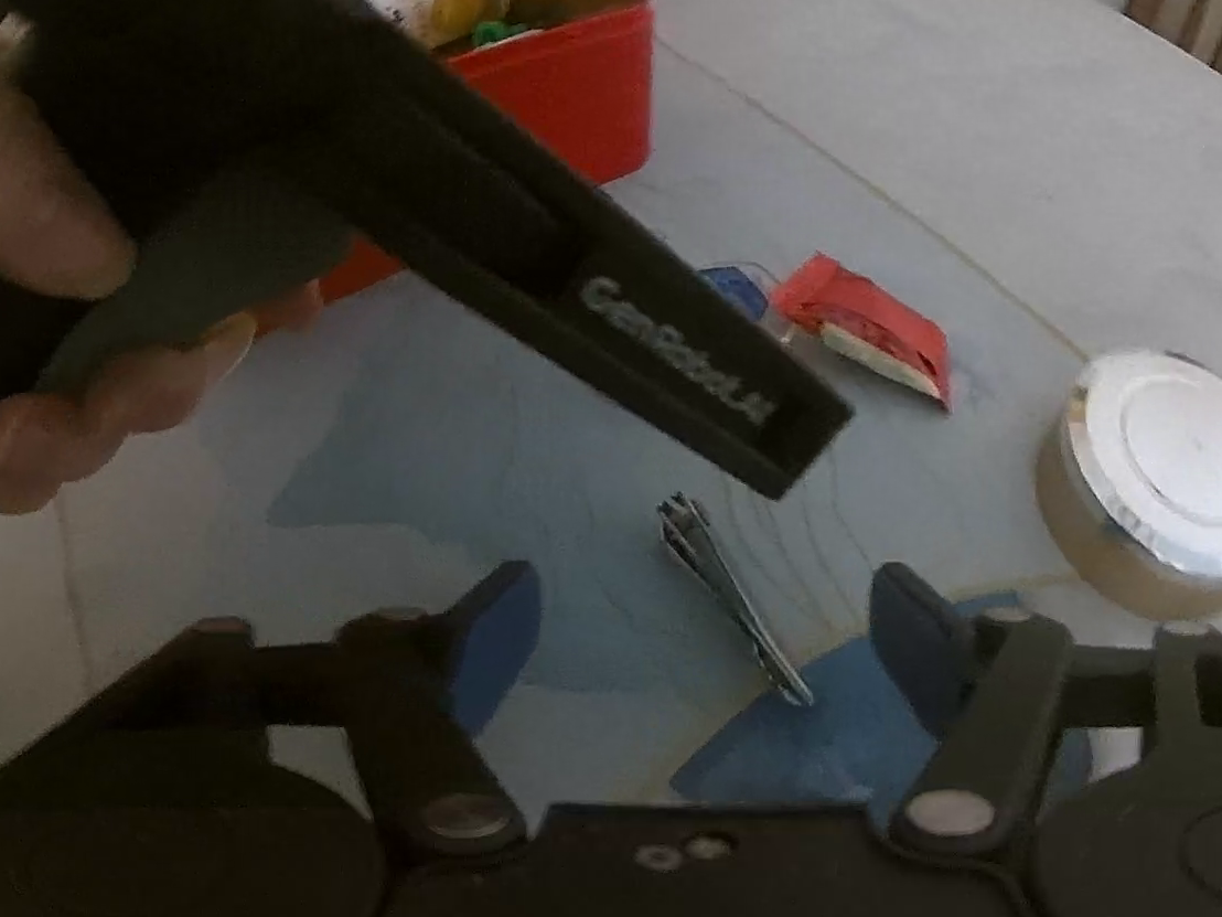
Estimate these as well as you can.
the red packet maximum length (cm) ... 5.4
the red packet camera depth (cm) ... 22.6
